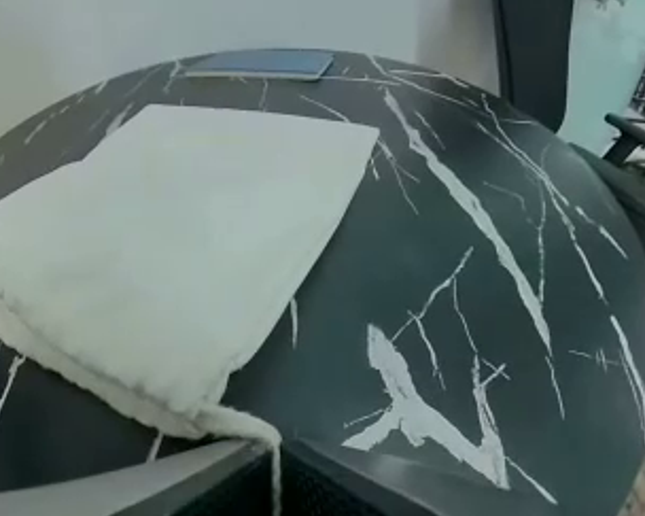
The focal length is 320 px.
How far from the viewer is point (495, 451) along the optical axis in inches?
4.66

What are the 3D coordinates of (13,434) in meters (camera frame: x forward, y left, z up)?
(0.096, 0.145, -0.083)

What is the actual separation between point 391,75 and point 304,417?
510mm

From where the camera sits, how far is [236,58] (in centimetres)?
49.2

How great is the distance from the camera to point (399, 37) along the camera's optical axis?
0.720m

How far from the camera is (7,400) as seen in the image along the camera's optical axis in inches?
4.15

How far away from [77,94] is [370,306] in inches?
23.99

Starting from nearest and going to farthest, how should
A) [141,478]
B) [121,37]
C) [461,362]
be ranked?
[141,478]
[461,362]
[121,37]

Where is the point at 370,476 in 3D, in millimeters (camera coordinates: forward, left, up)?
(73, -14, -57)

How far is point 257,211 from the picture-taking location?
198 millimetres

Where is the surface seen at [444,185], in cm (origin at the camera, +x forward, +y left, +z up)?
(25.5, -10.0, 5.9)

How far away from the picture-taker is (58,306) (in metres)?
0.138

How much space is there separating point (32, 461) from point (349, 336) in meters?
0.163

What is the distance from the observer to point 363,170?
0.848 feet

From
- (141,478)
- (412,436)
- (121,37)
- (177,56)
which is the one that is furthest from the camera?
(177,56)

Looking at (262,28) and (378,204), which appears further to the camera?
(262,28)

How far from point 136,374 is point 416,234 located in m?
0.183

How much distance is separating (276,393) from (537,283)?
173 millimetres

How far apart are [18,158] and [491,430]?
1.658 feet

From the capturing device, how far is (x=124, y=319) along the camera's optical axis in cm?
13.6

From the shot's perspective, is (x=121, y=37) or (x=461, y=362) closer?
(x=461, y=362)

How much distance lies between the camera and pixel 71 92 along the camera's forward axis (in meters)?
0.469

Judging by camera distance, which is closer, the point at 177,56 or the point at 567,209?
the point at 567,209
